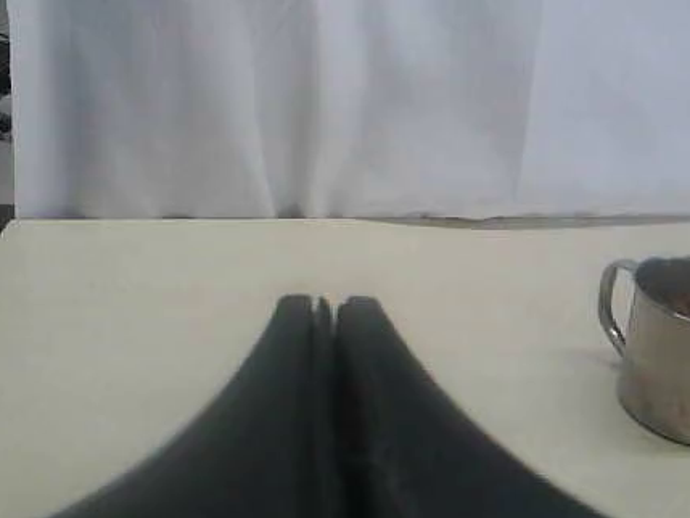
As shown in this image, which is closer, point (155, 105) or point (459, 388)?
point (459, 388)

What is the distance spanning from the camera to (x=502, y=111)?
0.662 metres

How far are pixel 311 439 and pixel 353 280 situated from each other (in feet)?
1.740

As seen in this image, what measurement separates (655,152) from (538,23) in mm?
161

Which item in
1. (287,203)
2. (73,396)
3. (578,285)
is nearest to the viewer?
(73,396)

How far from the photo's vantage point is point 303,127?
0.667 m

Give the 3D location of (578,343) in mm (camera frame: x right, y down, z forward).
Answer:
(156, 56, 541)

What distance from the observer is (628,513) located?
16.11 inches

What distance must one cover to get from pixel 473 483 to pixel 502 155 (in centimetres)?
63.0

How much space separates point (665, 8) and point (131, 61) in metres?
0.439

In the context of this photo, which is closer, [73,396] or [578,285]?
[73,396]

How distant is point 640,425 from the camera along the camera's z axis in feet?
1.539

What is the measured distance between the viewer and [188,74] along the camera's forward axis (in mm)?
639

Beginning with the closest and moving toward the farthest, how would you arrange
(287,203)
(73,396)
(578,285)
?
(73,396)
(578,285)
(287,203)

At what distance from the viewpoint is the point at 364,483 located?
7.2cm

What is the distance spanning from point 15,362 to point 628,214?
1.690 ft

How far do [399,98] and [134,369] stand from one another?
1.008 ft

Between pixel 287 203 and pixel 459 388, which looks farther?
pixel 287 203

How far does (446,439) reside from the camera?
7.9cm

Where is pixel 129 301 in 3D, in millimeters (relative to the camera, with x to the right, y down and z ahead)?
(-155, 30, 575)

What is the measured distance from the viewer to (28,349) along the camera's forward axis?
20.47 inches

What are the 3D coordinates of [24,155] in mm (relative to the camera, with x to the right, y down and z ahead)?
(-269, -87, 661)

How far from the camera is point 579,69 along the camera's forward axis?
0.653 metres
